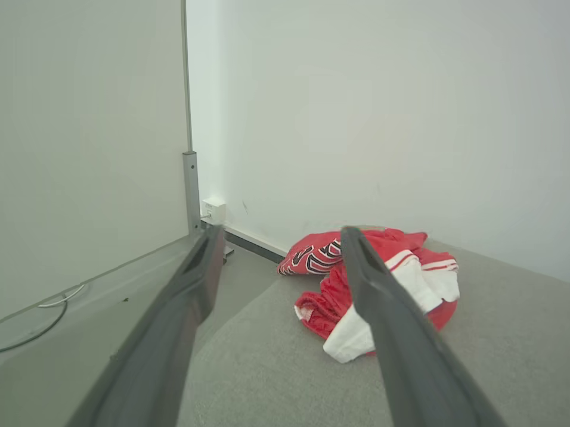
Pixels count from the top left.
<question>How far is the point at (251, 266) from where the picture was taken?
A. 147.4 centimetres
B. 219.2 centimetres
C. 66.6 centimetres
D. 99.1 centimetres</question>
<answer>D.</answer>
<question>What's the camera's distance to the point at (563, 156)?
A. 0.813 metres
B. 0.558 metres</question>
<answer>B.</answer>
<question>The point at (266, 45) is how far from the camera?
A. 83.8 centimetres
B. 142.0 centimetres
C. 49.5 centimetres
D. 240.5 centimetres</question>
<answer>A.</answer>
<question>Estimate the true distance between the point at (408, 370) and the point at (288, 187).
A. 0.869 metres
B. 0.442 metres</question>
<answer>A.</answer>
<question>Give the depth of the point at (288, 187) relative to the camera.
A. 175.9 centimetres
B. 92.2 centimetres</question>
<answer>B.</answer>
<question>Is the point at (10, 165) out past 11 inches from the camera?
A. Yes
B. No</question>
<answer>A.</answer>
